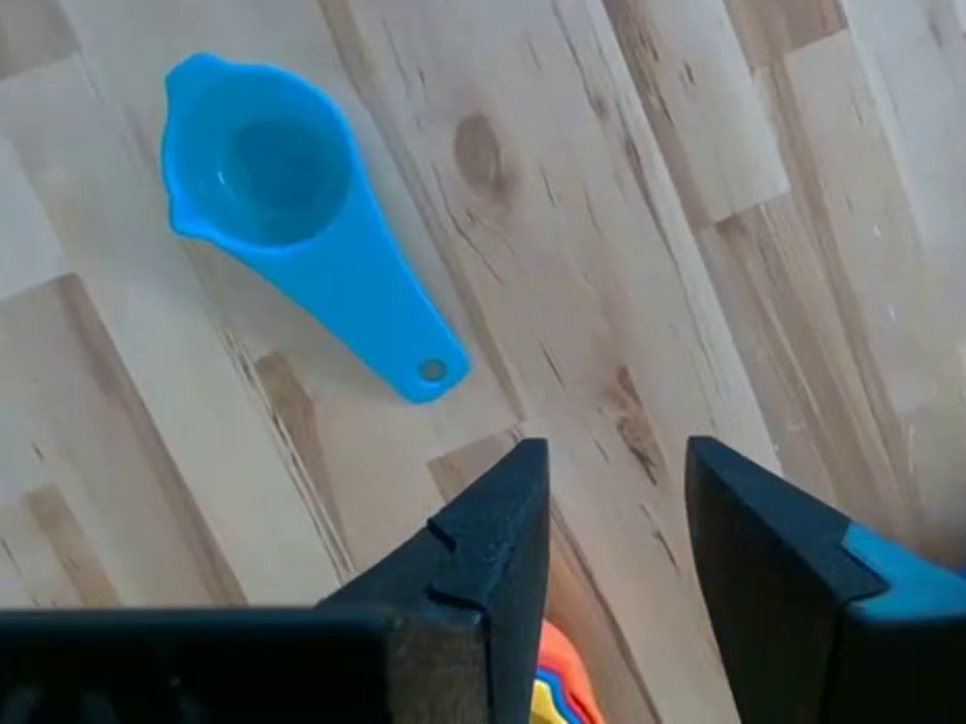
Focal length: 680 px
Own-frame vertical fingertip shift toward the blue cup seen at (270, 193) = up
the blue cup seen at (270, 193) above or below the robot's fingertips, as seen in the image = above
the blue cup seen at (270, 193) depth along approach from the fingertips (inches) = 6
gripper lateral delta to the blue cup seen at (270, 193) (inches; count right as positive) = -4
